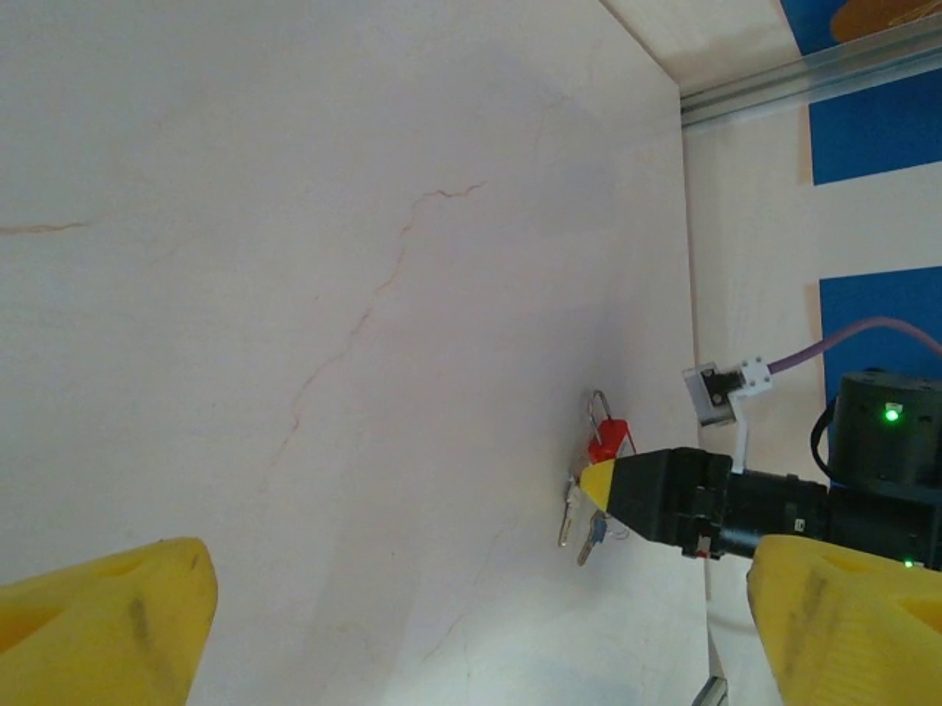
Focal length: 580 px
fingertip distance (the padlock) ... 38.2 centimeters.
